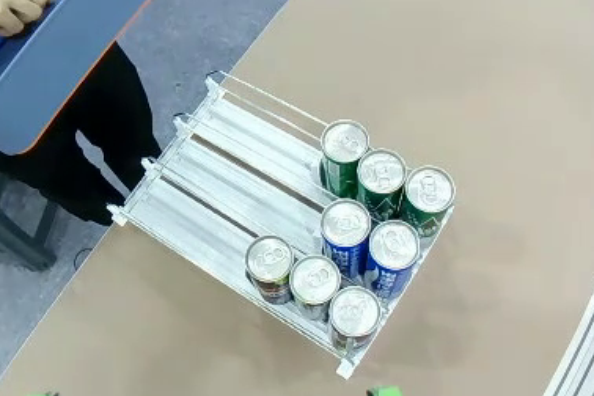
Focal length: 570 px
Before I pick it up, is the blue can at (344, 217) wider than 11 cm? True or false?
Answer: false
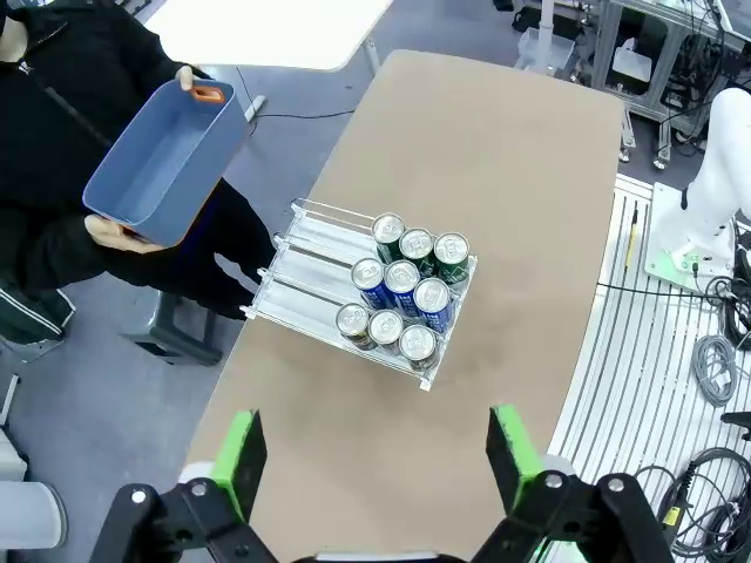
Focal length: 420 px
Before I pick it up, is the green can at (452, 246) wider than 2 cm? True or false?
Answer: true
